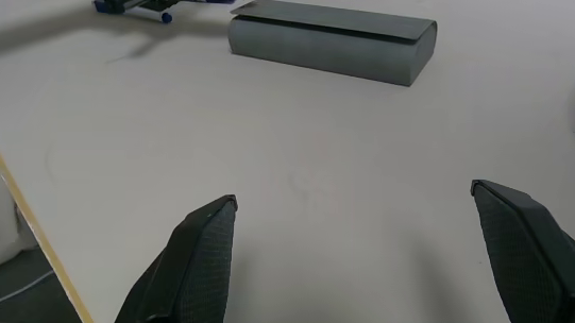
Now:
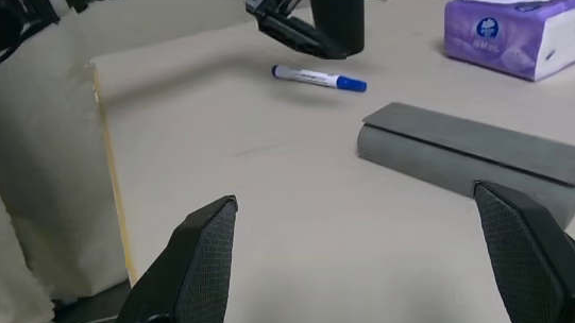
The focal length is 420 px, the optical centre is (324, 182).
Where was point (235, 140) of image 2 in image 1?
[100, 50]
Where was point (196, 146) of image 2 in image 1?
[56, 58]
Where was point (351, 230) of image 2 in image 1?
[226, 106]
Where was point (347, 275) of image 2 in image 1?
[224, 139]
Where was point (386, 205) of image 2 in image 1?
[258, 86]
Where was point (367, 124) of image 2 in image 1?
[236, 17]
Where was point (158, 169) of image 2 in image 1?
[14, 81]
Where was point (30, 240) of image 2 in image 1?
out of view
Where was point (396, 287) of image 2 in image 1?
[271, 141]
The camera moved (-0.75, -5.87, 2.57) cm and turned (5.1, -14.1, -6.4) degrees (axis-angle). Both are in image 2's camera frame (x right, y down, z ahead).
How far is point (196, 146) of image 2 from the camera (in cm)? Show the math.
In image 1: (56, 58)
Lens distortion: small
With the camera's turn undone = (56, 58) rotated by (-5.1, 14.1, 6.4) degrees = (199, 89)
Shift in y = 89 − 146 = -57 px
Pixels from centre = 89 − 182 = -93 px
Depth = (focal length × move down − pixels from centre × move ahead) / shift = (420 × (-5.87) − (-93) × 2.57) / (-57) = (-2465.4 − (-239.01)) / (-57) = -2226.39 / (-57) = 39.1 cm
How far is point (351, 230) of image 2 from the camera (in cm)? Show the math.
In image 1: (226, 106)
Lens distortion: small
With the camera's turn undone = (226, 106) rotated by (-5.1, 14.1, 6.4) degrees = (338, 141)
Shift in y = 141 − 230 = -89 px
Pixels from centre = 141 − 182 = -41 px
Depth = (focal length × move down − pixels from centre × move ahead) / shift = (420 × (-5.87) − (-41) × 2.57) / (-89) = (-2465.4 − (-105.37)) / (-89) = -2360.03 / (-89) = 26.5 cm
